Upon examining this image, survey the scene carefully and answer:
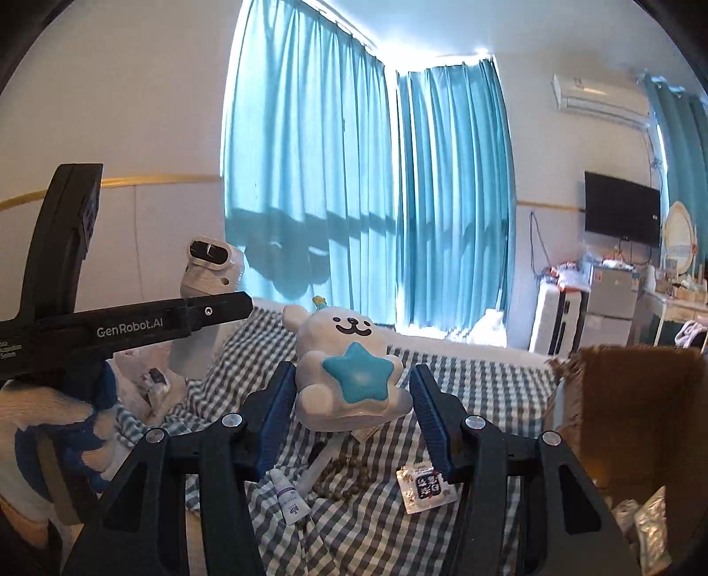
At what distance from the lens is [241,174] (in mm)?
935

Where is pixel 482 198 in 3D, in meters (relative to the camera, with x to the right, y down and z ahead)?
(1.006, -0.771, 1.856)

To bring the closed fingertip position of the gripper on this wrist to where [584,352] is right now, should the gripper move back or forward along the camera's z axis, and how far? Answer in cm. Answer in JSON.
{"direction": "forward", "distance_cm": 6.3}

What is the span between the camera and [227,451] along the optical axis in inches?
2.39

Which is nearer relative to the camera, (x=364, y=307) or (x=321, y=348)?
(x=321, y=348)

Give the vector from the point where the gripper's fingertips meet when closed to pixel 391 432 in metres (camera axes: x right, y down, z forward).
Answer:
(0.052, 0.144, 0.206)

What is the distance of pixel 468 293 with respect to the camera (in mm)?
2098

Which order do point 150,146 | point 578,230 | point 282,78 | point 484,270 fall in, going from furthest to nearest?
point 484,270
point 578,230
point 282,78
point 150,146

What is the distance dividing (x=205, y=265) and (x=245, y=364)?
0.370 metres

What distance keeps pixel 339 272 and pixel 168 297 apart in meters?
0.935

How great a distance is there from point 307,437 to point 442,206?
2.085 m

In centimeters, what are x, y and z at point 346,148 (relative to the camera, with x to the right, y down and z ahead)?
(-3.5, -88.1, 144.7)

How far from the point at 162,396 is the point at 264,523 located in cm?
37.4

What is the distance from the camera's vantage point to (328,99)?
1.252m

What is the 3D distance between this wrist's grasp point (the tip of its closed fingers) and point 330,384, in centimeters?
2.7

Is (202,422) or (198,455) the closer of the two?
(198,455)

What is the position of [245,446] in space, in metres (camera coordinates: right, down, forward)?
(-0.031, 0.043, 0.067)

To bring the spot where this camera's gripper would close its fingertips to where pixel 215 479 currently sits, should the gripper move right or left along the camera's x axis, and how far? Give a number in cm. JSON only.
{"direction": "left", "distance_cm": 3.5}

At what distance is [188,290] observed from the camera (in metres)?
0.161

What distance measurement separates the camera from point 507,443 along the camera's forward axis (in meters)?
0.066

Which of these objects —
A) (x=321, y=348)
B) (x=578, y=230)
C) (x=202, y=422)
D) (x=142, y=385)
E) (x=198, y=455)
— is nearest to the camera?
(x=198, y=455)

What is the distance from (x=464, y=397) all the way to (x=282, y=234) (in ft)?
3.359

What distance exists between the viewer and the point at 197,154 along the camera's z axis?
0.712m

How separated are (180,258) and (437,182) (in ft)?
6.431

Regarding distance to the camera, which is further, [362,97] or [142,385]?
[362,97]

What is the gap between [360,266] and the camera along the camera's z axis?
1756 mm

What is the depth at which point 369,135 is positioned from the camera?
1702 mm
